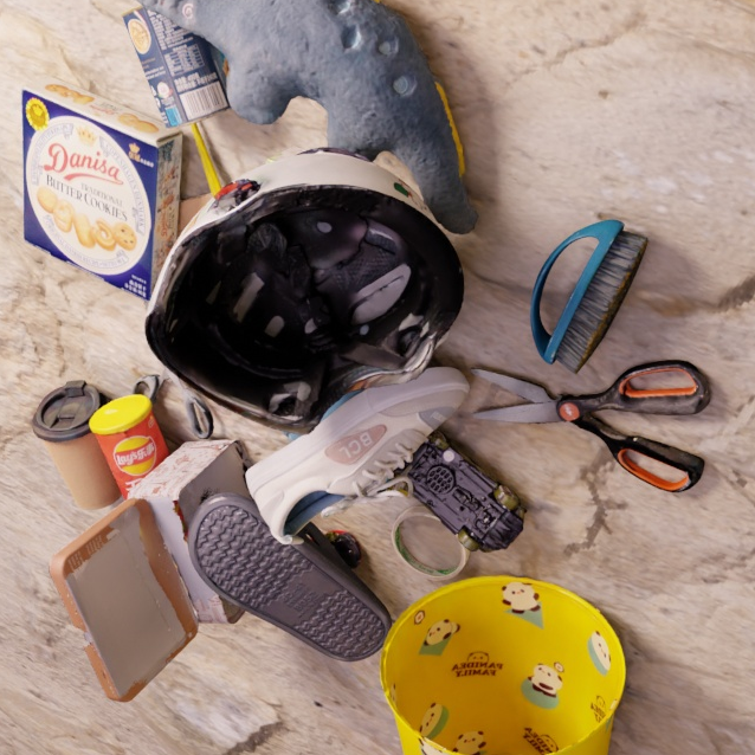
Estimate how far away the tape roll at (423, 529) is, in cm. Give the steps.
Edge pixels: (398, 516), (457, 576)
Actual span across the line of sight: about 8.9 cm
Span in pixels = sqrt((457 - 398)^2 + (576 - 516)^2) = 84 px
Focal length: about 1090 px
Depth = focal length * actual span / span in pixels = 1090 * 8.9 / 84 = 115.5 cm
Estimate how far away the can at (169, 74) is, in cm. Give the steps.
Edge pixels: (145, 8), (190, 122)
Actual span across the line of sight: about 11.1 cm
Span in pixels = sqrt((190 - 145)^2 + (122 - 8)^2) = 123 px
Depth = focal length * actual span / span in pixels = 1090 * 11.1 / 123 = 98.4 cm
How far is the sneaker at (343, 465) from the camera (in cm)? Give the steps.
Edge pixels: (260, 513), (468, 380)
Actual span across the line of sight: about 23.4 cm
Span in pixels = sqrt((468 - 260)^2 + (513 - 380)^2) = 247 px
Depth = focal length * actual span / span in pixels = 1090 * 23.4 / 247 = 103.3 cm
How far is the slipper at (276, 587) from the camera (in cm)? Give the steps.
Edge pixels: (190, 523), (388, 631)
Actual span across the line of sight: about 24.4 cm
Span in pixels = sqrt((388 - 190)^2 + (631 - 523)^2) = 226 px
Depth = focal length * actual span / span in pixels = 1090 * 24.4 / 226 = 117.7 cm
